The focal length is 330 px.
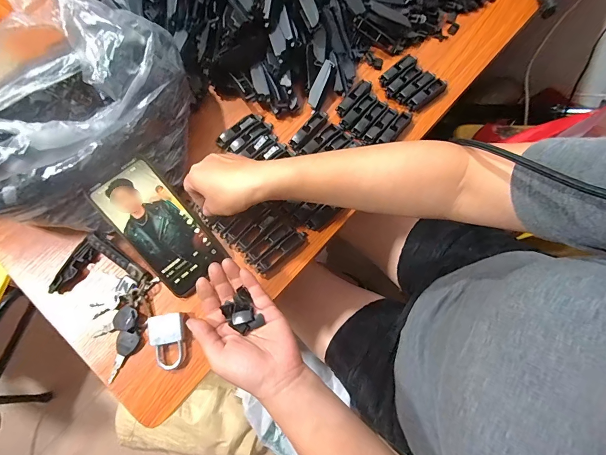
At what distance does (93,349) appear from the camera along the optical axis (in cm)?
39.1

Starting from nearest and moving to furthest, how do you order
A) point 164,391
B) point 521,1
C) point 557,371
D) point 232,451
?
1. point 557,371
2. point 164,391
3. point 521,1
4. point 232,451

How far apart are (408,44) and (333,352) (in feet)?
1.598

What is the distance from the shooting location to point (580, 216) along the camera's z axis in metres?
0.230

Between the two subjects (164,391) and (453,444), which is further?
(164,391)

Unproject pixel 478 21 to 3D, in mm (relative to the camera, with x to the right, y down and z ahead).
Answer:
(280, -329, 528)

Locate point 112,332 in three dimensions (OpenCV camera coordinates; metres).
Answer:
(-0.226, 0.124, 0.395)

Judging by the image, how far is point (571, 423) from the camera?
190 mm

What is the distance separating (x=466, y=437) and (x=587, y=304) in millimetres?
117

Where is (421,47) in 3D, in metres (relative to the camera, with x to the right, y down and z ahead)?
(0.183, -0.278, 0.509)

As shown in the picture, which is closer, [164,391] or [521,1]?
[164,391]

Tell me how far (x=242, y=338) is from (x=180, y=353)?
105 millimetres

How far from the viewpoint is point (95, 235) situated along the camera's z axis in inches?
15.96

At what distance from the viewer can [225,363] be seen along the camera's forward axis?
0.307 metres

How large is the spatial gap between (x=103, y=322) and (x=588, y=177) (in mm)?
486

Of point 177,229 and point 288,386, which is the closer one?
point 288,386

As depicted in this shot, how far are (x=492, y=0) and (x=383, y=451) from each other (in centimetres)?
65.7

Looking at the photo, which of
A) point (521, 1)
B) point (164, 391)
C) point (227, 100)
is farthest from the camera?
point (521, 1)

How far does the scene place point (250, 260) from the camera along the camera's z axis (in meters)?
0.415

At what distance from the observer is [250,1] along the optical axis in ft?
1.324

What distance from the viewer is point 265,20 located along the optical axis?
423 millimetres

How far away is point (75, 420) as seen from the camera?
88.9cm

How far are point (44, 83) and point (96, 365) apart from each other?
0.349 m
